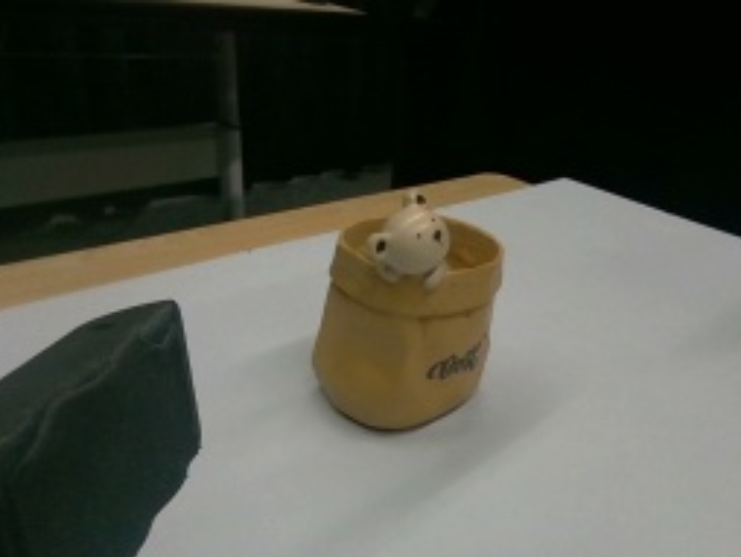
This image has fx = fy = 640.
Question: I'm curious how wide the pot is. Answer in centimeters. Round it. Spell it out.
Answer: seven centimetres

